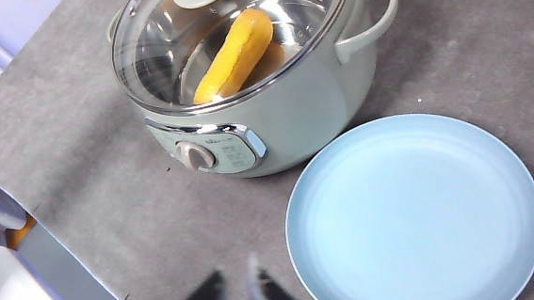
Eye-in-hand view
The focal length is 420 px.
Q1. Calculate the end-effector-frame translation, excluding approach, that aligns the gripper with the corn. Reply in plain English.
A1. 0.4 cm to the left and 4.9 cm up in the gripper's own frame.

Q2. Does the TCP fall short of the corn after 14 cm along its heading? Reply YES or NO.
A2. YES

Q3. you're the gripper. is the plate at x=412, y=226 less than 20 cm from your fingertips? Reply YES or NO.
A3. NO

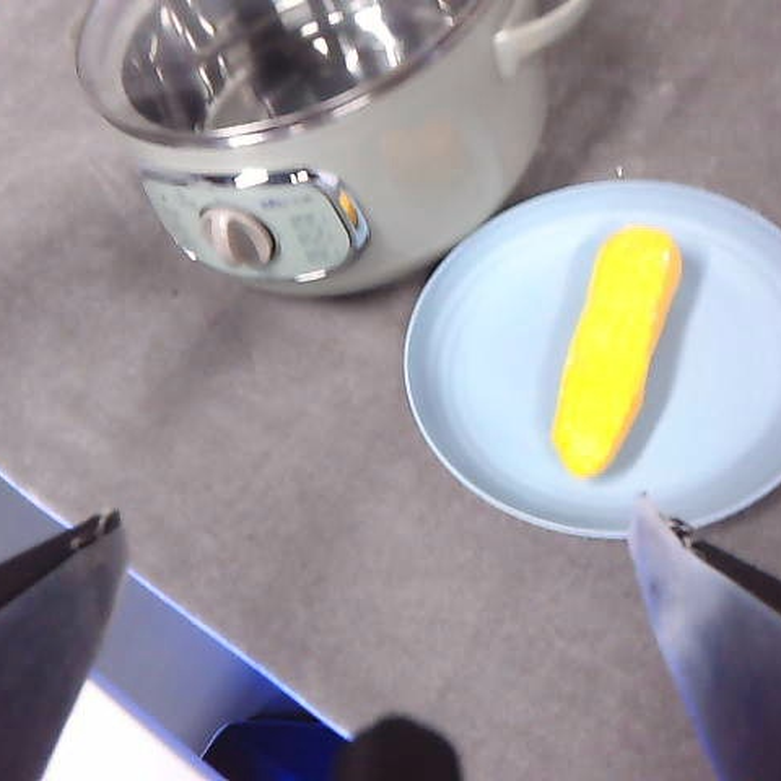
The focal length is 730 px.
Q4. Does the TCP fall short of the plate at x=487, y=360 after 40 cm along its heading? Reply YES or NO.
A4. NO

